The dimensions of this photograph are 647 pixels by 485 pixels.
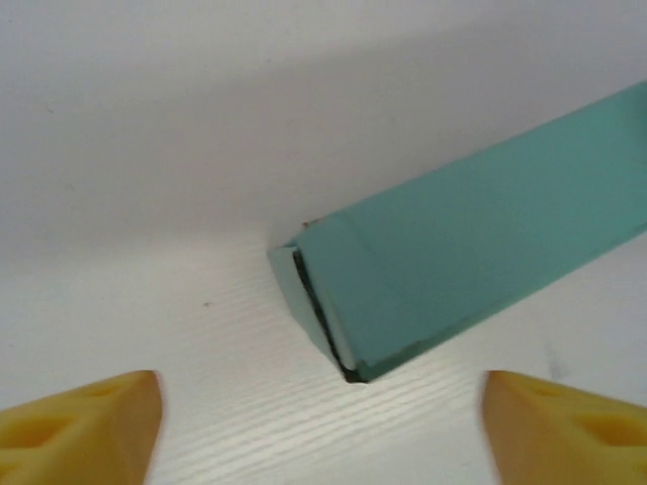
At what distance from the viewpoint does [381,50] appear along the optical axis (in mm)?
211

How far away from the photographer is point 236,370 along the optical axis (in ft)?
0.65

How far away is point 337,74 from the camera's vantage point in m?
0.21

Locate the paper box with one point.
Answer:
[474, 243]

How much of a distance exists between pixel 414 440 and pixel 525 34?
23.8 cm

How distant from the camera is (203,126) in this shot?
194mm

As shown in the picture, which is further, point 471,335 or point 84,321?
point 471,335

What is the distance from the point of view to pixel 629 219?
0.394ft

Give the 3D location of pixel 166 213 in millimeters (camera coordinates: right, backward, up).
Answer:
(-74, -191, 14)

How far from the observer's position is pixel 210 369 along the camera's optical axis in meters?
0.20

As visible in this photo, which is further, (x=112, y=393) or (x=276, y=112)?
(x=276, y=112)

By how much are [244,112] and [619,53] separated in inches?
9.05

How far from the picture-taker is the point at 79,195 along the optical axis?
18.3 centimetres

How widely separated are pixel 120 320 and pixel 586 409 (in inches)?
7.24

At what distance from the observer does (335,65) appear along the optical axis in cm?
20.6

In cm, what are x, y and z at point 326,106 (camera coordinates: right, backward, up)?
(0.3, -20.5, 7.0)

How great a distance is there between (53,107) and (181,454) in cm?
17.5

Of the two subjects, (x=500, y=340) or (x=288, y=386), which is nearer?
(x=288, y=386)
